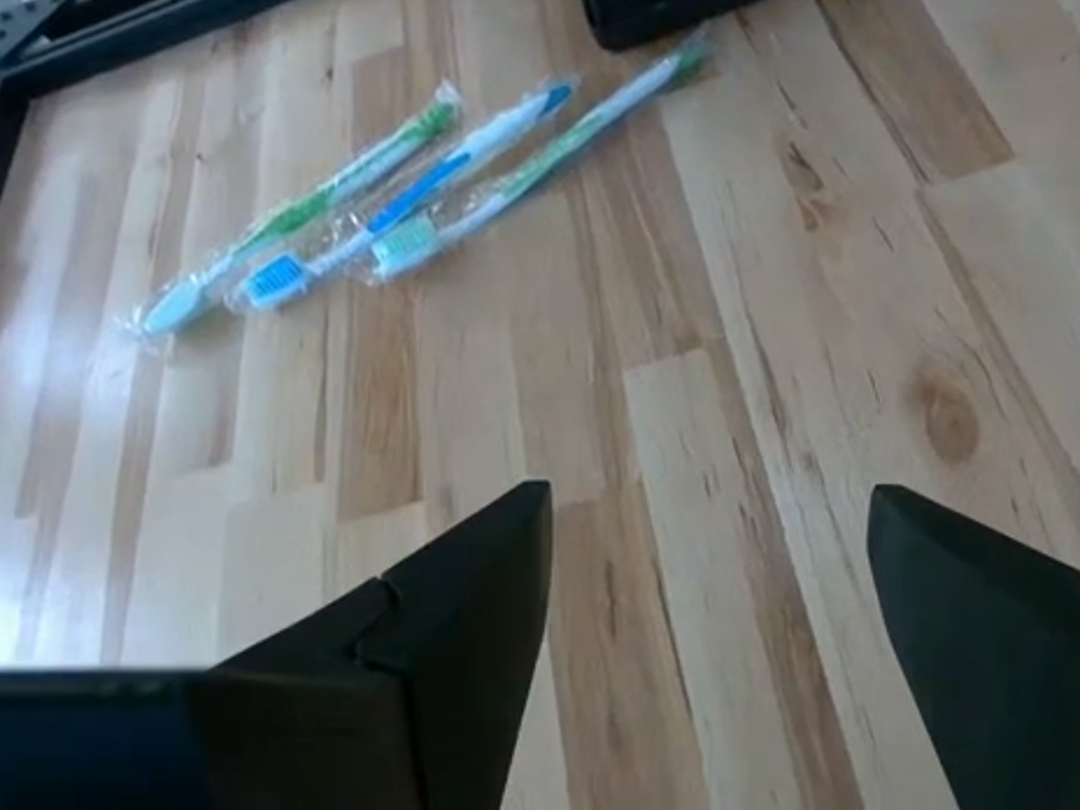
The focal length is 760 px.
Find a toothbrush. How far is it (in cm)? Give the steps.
Pixel: (287, 275)
Edge pixels: (244, 304), (571, 94)
Size in pixels = √((571 - 244)² + (304 - 94)²) = 389 px
Actual size ≈ 18.9 cm
Distance = focal length · actual size / size in pixels = 760 · 18.9 / 389 = 36.9 cm
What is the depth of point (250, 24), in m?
0.484
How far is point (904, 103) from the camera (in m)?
0.326
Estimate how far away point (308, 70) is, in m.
0.445
